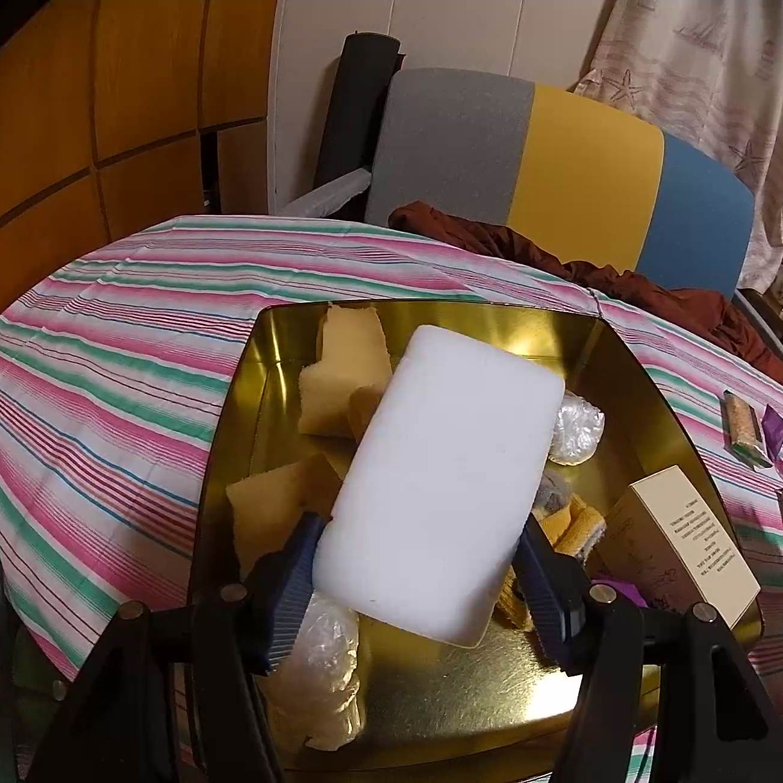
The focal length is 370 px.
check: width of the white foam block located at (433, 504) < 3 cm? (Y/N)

N

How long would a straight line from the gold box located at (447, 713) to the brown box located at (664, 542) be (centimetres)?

Straight line: 13 cm.

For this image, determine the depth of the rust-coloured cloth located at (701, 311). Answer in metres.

About 0.53 m.

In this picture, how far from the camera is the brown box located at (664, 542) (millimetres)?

Around 144 mm.

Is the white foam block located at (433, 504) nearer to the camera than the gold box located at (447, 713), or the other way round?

The white foam block is closest.

